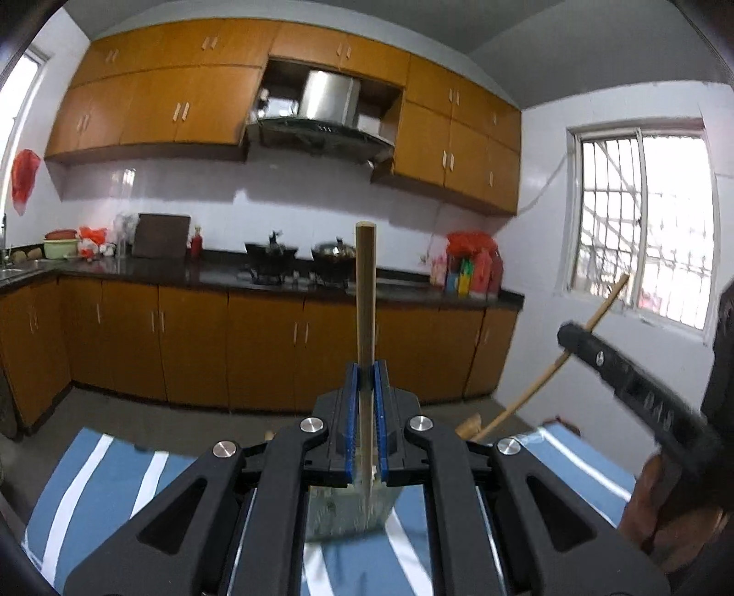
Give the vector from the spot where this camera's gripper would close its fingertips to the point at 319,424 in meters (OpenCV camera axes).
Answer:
(-0.014, 0.003, -0.053)

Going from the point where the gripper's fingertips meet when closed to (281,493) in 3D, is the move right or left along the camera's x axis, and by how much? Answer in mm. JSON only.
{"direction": "left", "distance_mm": 19}

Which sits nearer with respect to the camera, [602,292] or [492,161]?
[602,292]

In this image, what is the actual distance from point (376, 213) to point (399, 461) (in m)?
2.02

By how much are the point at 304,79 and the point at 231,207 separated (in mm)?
997

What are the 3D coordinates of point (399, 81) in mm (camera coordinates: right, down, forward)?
(215, -1403, 1435)

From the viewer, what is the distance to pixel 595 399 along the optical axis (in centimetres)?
120.6

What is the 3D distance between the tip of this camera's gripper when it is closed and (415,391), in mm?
1731

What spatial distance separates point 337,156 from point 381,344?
1269 millimetres

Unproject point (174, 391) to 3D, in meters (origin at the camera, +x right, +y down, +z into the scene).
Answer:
(-1.048, 0.513, 1.227)

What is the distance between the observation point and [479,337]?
181.3 cm

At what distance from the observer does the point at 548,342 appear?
162.8 cm

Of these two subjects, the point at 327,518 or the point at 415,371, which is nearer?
the point at 327,518

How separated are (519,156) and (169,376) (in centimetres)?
286.4

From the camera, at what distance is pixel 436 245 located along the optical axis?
7.182ft

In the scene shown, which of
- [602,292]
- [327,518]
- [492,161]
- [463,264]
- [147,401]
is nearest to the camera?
[327,518]

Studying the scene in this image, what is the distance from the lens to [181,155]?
1353mm

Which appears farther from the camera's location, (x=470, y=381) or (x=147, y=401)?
(x=470, y=381)

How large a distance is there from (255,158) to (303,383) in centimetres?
145.1

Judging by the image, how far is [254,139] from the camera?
146.2 cm

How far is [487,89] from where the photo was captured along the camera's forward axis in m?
1.64

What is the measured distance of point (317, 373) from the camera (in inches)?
58.35

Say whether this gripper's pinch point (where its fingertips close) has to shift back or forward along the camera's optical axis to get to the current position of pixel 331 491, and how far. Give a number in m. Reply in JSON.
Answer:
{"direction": "forward", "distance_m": 0.125}

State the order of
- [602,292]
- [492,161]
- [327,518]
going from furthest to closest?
[492,161]
[602,292]
[327,518]

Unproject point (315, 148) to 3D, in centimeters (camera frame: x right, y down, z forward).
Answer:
(-32.4, -95.3, 161.6)

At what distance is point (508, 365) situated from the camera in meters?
1.96

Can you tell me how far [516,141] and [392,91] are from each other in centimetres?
111.1
